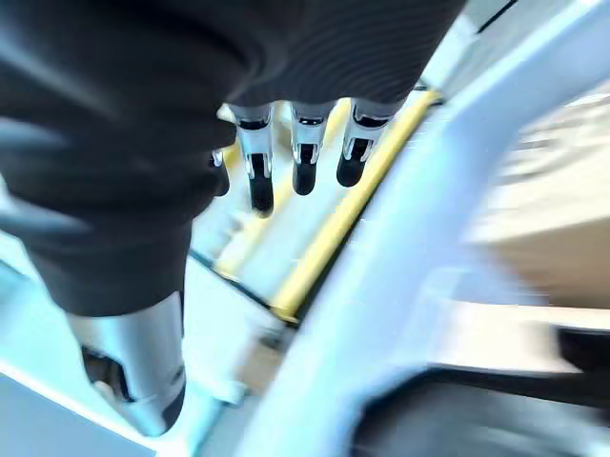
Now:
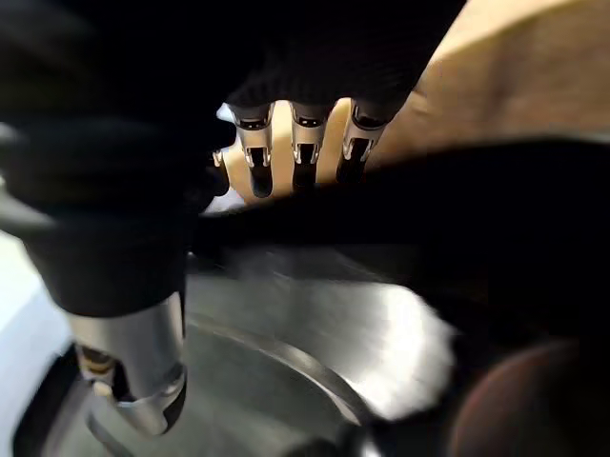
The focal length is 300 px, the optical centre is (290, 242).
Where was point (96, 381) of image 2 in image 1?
on the gripper
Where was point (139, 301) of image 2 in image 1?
on the gripper
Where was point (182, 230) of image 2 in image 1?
on the gripper
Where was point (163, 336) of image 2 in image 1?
on the gripper
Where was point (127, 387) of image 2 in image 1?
on the gripper
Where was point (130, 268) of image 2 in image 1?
on the gripper
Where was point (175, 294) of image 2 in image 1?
on the gripper
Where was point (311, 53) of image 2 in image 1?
on the gripper
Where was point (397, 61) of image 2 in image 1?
on the gripper
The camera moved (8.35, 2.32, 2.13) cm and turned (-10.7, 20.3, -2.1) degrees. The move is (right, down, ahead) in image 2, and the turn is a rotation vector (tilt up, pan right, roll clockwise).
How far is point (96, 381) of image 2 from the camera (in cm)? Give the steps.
Same point in image 1: it moves with the camera, so can't triangulate
Estimated depth ~ 6.9 cm
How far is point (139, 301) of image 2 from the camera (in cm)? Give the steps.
Same point in image 1: it moves with the camera, so can't triangulate
Estimated depth ~ 5.8 cm
